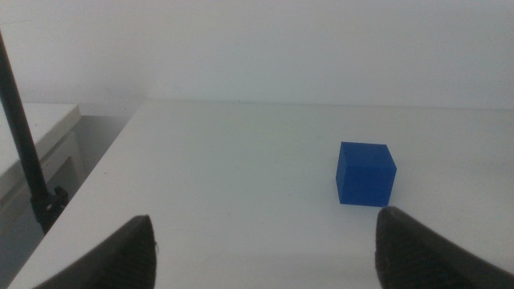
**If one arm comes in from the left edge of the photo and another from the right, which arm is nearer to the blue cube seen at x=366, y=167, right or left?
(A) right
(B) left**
A

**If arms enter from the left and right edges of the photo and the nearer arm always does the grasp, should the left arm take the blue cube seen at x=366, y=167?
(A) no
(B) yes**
A

